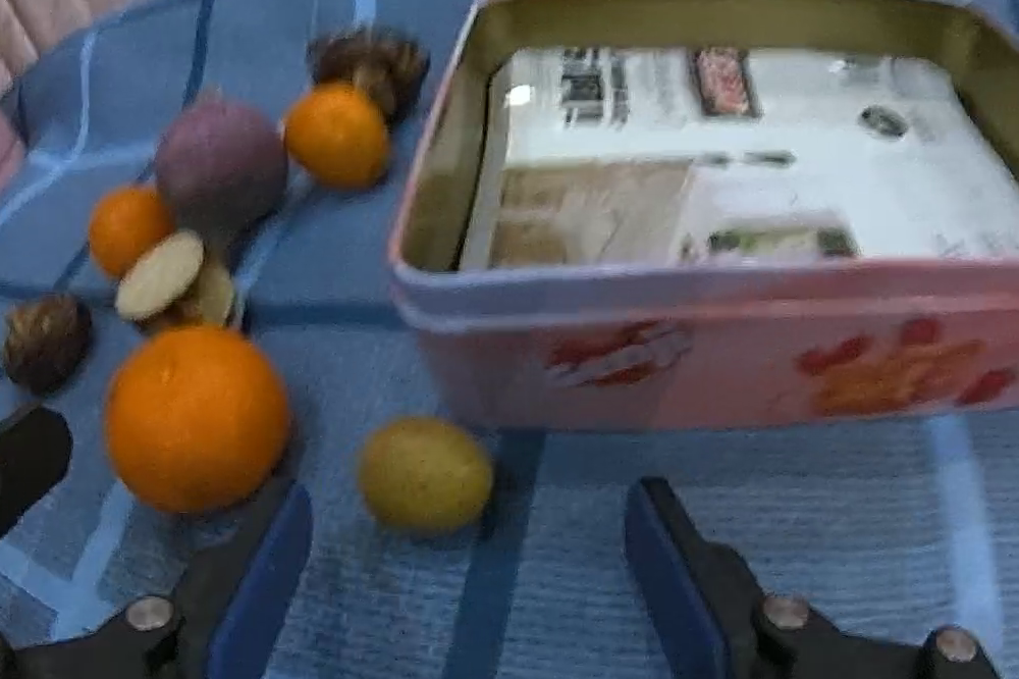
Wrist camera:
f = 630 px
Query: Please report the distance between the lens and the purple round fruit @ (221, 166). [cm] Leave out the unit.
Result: 18.7
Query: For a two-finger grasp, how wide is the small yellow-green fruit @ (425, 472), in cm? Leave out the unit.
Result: 2.7
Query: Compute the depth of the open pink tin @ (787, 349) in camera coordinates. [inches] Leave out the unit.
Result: 4.2
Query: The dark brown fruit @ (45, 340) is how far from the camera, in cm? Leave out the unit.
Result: 17.8
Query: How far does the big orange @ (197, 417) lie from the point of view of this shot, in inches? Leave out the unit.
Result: 5.0
